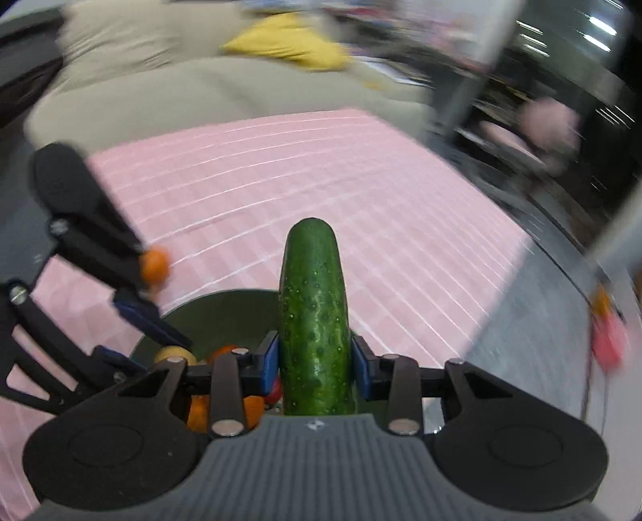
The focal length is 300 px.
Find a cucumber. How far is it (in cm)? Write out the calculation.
Location: (313, 317)
Edge pixels: (279, 320), (348, 314)
Span in pixels = √((348 − 279)² + (320 − 314)²) = 69 px
Actual span ≈ 3.1 cm
Depth = focal length × actual span / span in pixels = 300 × 3.1 / 69 = 13.5 cm
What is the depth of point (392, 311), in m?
0.372
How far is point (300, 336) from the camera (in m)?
0.122
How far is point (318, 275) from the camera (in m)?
0.138
